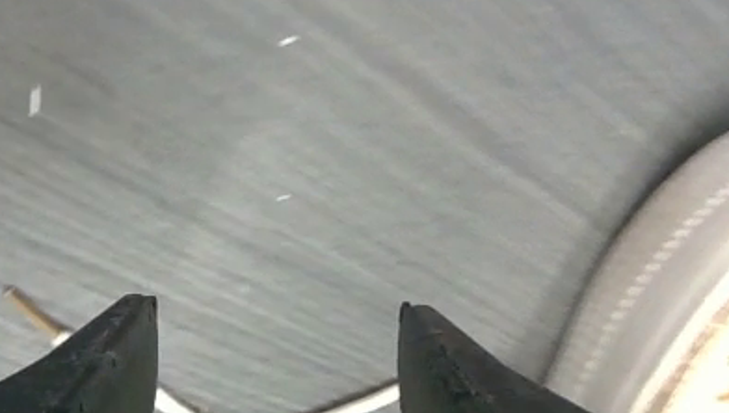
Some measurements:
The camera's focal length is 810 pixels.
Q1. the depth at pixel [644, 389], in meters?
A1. The depth is 0.276 m.

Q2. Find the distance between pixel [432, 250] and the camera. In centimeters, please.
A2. Maybe 26.9 cm.

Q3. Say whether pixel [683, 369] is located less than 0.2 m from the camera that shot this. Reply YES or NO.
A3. NO.

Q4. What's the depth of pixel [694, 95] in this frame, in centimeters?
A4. Depth: 30.3 cm.

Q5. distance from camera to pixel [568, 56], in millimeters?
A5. About 270 mm from the camera.

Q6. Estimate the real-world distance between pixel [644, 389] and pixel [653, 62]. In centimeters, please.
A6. It's about 11.2 cm.

